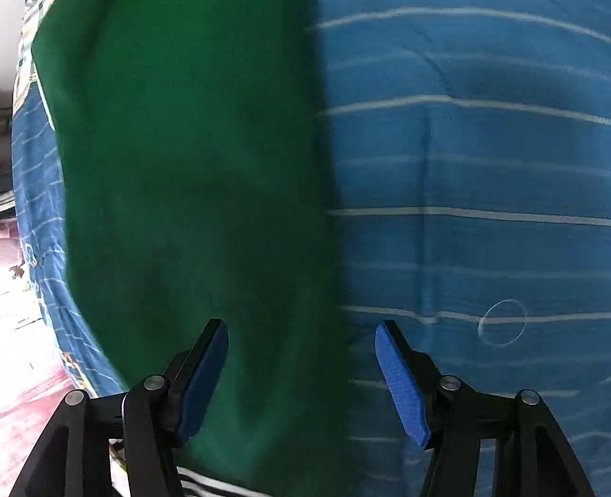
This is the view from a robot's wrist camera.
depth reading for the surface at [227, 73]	17.4cm
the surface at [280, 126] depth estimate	18.7cm
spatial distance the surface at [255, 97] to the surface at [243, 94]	0.9cm
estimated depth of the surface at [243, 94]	17.9cm
